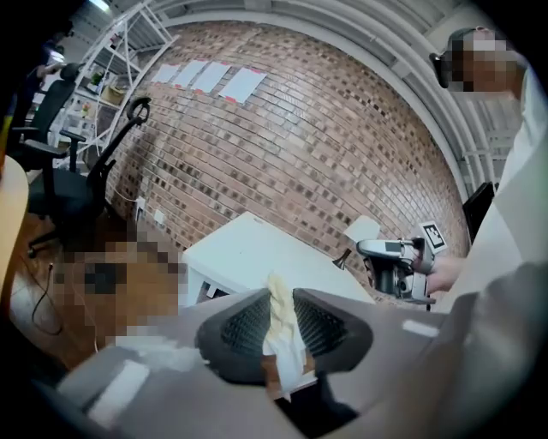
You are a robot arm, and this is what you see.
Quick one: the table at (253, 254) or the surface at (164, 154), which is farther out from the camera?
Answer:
The surface at (164, 154)
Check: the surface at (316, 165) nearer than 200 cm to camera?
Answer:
Yes
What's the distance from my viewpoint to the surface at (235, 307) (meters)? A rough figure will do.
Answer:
0.07 m
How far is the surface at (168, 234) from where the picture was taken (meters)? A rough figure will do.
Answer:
0.83 m
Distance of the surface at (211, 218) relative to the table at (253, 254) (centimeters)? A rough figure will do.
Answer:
59 cm
